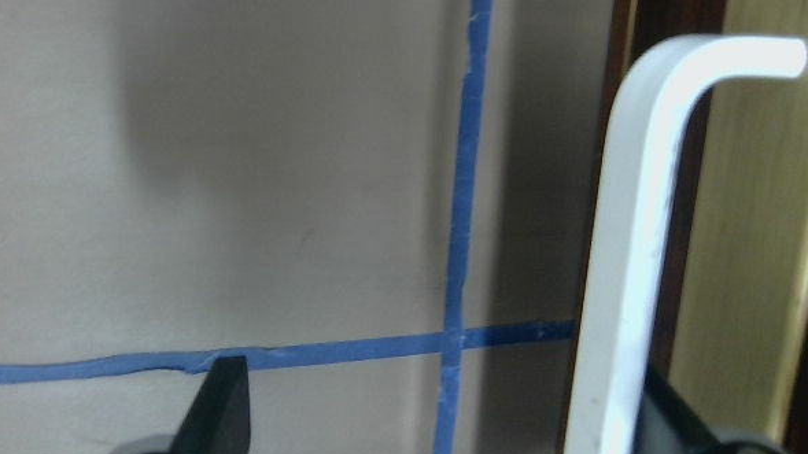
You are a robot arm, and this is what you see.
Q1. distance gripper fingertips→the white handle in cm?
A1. 9.3

